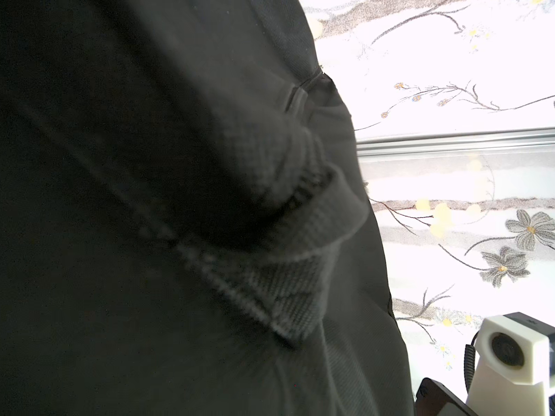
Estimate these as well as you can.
(1) How far is the point at (479, 370) from the point at (435, 89)? [cm] Digits only.
Solution: 49.5
(2) For this image, determine the depth of the point at (539, 202). [cm] Digits only.
Solution: 50.0
(3) please estimate depth for the point at (479, 370)
[cm] Digits only.
Solution: 16.5
(4) What's the distance to the point at (402, 146) from the camera position? [cm] Digits only.
Solution: 64.3
